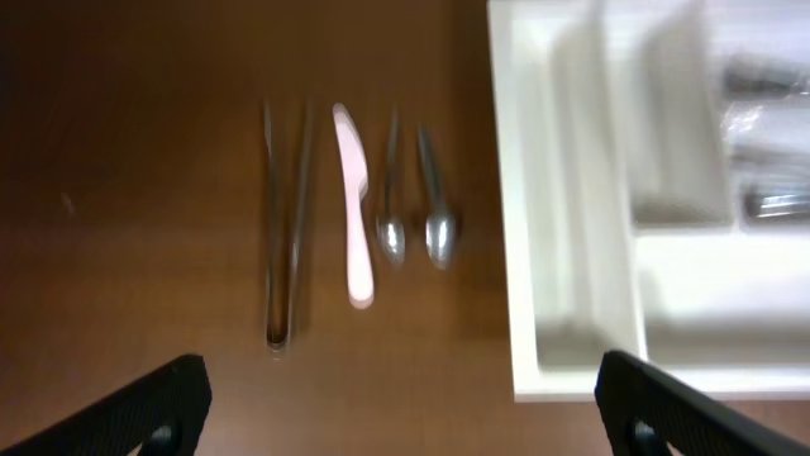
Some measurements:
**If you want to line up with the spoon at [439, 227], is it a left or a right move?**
right

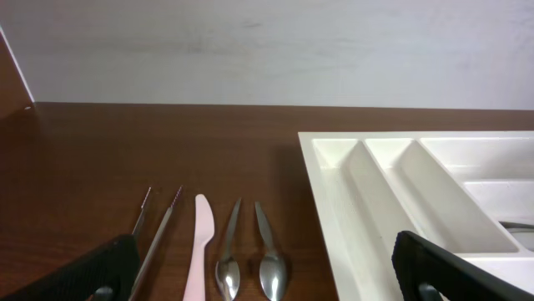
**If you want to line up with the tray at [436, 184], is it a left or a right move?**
right

